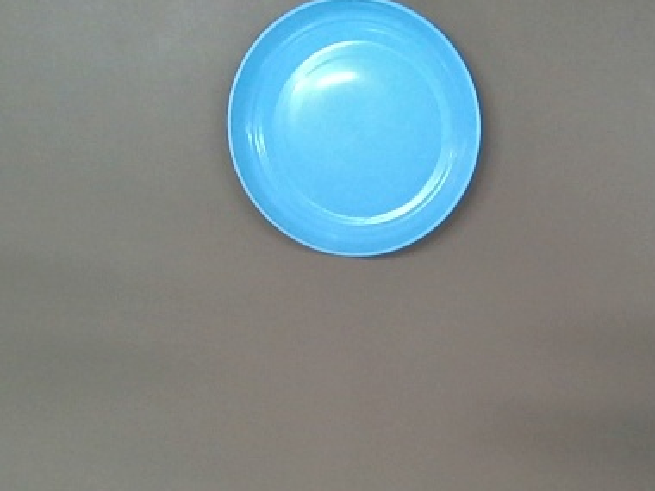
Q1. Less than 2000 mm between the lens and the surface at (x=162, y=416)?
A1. Yep.

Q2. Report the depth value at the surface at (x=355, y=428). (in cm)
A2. 59 cm.

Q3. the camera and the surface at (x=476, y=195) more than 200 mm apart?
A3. Yep.

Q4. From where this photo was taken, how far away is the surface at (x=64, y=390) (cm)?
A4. 64 cm.

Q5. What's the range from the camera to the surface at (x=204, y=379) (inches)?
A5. 24 in.

